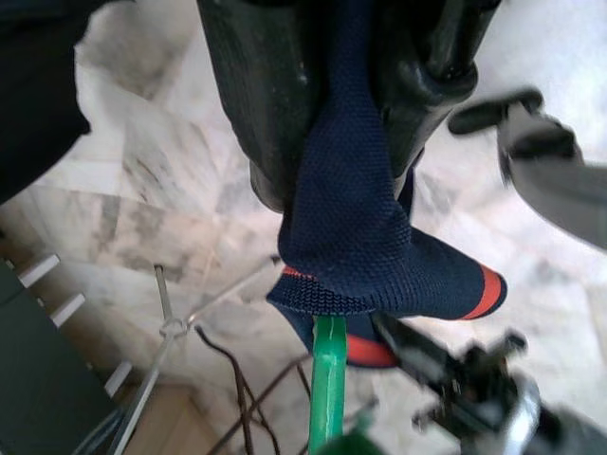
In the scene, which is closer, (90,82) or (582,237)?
(582,237)

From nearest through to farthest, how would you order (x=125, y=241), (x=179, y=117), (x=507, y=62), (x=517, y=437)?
(x=517, y=437)
(x=507, y=62)
(x=179, y=117)
(x=125, y=241)

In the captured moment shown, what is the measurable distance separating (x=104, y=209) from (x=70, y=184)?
0.125m

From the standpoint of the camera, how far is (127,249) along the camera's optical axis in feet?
4.128

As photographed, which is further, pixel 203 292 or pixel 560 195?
pixel 203 292

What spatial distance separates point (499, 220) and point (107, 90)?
107.7 centimetres

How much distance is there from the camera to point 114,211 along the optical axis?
3.885 ft

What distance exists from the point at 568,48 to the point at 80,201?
134.2cm

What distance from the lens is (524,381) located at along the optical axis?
0.272 m

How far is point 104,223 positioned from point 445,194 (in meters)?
1.036

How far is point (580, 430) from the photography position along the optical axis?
10.24 inches

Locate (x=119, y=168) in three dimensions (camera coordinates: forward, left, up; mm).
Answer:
(1097, 535, 192)

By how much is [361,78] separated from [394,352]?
0.254m

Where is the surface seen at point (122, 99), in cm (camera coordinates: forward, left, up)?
(99.2, 47.7, 35.7)

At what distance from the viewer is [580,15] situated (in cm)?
72.0

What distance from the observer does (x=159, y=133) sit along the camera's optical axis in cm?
101.7

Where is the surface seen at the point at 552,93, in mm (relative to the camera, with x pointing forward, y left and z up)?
(798, -531, 300)

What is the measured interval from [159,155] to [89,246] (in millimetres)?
483

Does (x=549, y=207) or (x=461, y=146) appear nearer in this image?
(x=549, y=207)

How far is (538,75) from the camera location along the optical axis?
0.787 m

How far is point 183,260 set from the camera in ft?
4.033

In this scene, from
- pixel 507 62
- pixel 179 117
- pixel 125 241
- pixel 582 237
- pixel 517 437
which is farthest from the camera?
pixel 125 241

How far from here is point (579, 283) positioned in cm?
102.4
